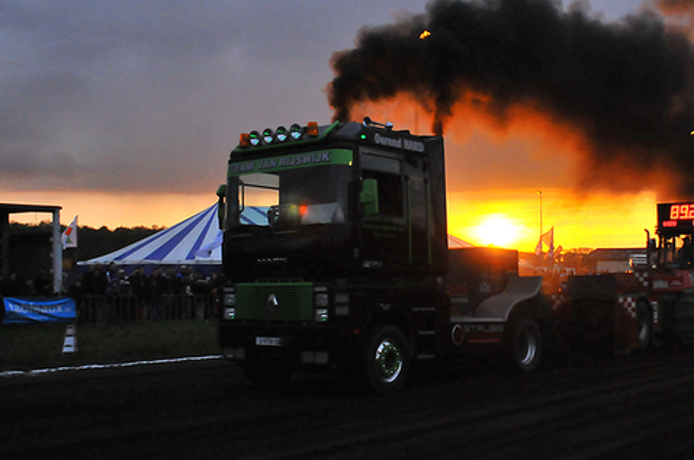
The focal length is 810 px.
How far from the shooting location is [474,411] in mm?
8491

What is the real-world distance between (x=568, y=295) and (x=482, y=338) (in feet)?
12.7

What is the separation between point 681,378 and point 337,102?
298 inches

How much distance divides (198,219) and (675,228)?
18213mm

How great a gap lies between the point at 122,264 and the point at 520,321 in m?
19.5

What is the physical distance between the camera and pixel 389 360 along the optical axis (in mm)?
9863

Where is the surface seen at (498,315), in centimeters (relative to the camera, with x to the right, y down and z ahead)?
(215, 122, 1138)

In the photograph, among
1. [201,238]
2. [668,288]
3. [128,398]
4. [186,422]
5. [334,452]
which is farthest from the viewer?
[201,238]

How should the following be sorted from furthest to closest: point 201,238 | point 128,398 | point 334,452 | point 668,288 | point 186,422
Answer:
point 201,238 > point 668,288 > point 128,398 > point 186,422 > point 334,452

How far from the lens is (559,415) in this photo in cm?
812

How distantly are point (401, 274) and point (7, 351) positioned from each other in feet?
28.8

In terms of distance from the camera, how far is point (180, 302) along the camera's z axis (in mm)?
22658

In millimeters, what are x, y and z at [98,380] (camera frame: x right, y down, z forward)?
(-3451, 2096, 11468)

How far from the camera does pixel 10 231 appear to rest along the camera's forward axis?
23571 millimetres

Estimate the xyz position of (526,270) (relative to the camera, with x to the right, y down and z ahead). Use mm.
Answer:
(3043, 690, 13586)

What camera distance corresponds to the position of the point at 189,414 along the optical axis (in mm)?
8579

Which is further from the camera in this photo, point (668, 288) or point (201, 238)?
point (201, 238)

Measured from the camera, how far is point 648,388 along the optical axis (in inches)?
394

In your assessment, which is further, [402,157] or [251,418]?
[402,157]

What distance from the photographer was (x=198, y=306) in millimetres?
23155

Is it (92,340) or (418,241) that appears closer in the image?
(418,241)

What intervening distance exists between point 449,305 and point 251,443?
432 centimetres

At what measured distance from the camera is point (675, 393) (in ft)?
31.2
